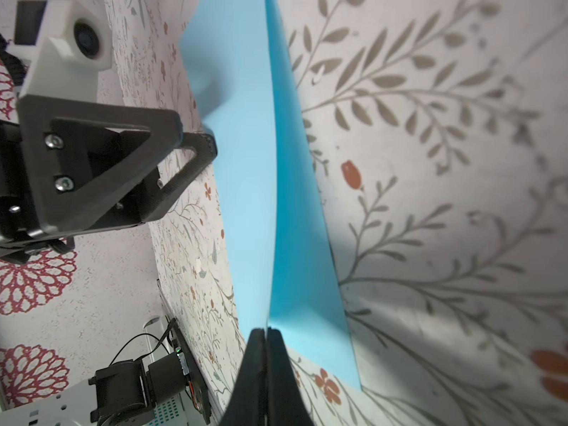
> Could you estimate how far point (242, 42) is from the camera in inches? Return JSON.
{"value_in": 4.3}
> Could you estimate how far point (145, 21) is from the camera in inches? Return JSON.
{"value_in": 9.7}
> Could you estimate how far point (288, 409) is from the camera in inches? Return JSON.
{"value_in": 2.4}
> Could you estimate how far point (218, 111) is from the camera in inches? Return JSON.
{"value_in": 5.7}
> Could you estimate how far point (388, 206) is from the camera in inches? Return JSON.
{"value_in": 2.9}
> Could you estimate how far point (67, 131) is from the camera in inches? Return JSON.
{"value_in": 4.6}
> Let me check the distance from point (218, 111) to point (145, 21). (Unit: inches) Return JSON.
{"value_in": 8.1}
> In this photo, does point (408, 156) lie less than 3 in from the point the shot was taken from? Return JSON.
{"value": true}
